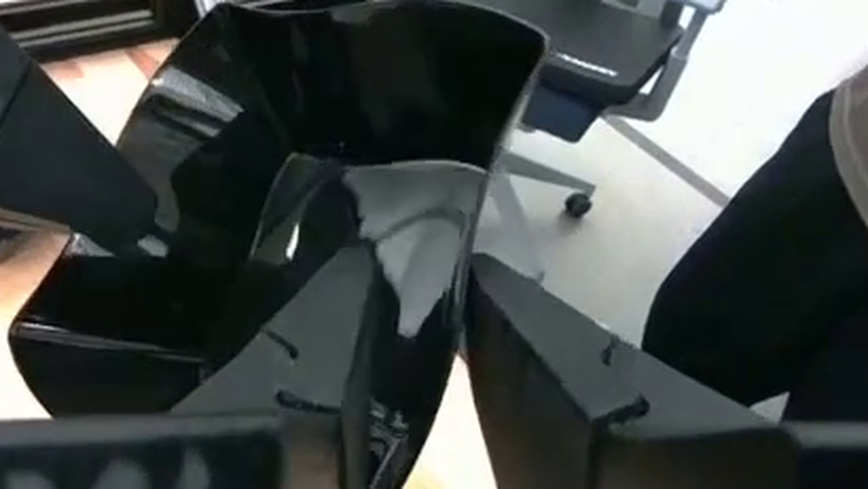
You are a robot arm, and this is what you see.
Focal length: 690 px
The square plate seen at (314, 176) is on the left or the right of the end effector?
Left
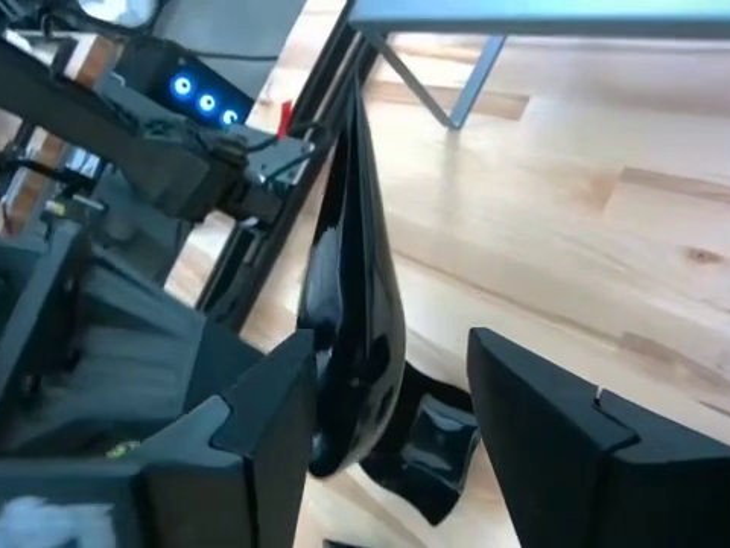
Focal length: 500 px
The black teardrop-shaped mini plate seen at (352, 305) is on the left or the right of the end effector?
Left
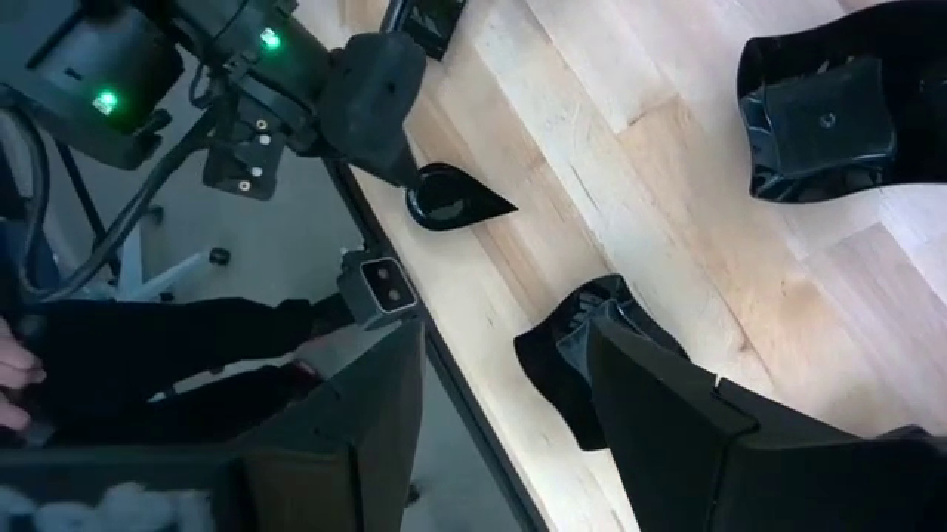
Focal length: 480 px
The square plate seen at (570, 355) is on the left or the right of the end effector?
Right
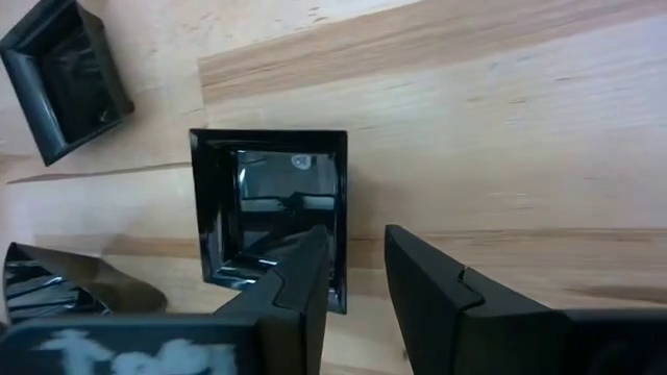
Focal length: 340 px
The square plate seen at (269, 209) is on the left or the right of the end effector?
Left
